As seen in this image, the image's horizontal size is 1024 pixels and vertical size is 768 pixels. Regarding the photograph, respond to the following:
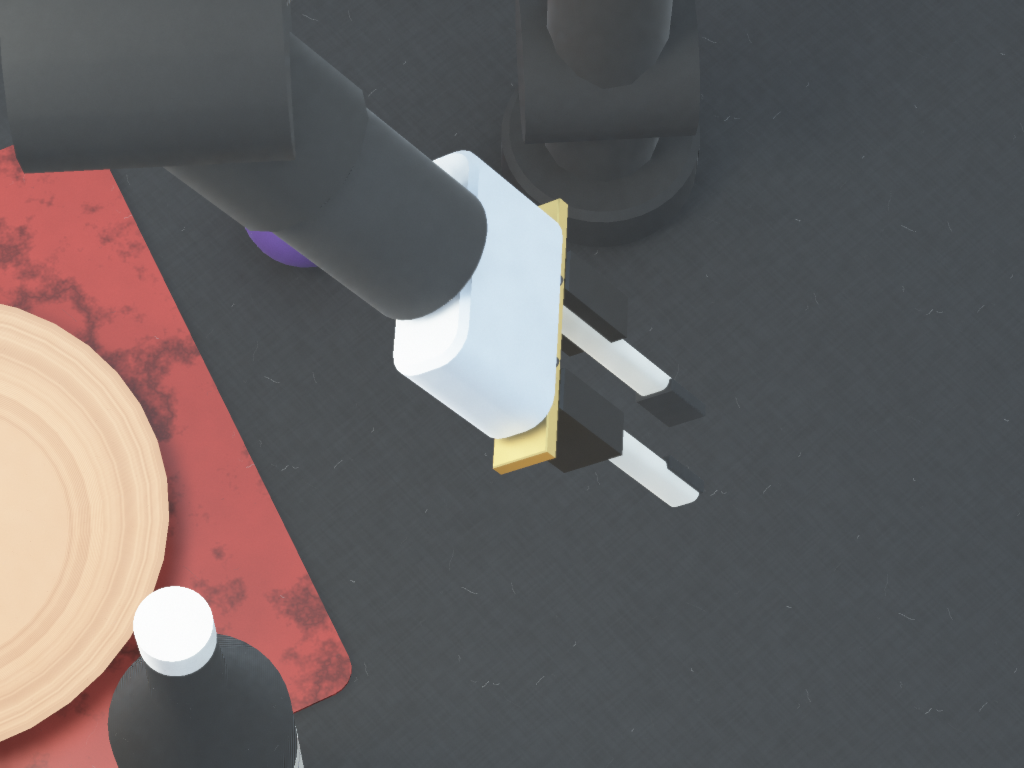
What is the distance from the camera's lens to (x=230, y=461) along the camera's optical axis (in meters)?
1.472

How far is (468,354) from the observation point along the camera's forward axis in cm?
99.6

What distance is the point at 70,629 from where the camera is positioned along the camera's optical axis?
1.422 m

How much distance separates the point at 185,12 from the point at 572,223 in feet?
2.073

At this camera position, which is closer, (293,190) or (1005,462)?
(293,190)

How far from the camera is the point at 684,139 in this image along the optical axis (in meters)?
1.512

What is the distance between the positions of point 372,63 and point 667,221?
0.182 m

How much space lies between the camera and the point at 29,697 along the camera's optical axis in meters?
1.400

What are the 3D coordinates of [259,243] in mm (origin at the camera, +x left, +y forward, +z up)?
(126, 1485, 70)

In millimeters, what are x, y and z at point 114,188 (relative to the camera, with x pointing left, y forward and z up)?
(205, 1535, 101)

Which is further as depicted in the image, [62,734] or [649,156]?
[649,156]

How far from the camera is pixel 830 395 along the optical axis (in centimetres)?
149.1

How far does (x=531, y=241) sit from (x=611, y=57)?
1.193 feet

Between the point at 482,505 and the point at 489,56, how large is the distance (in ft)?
0.842

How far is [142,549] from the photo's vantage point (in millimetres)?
1430

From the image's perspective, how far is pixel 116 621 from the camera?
1414 millimetres

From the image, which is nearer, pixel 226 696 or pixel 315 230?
pixel 315 230
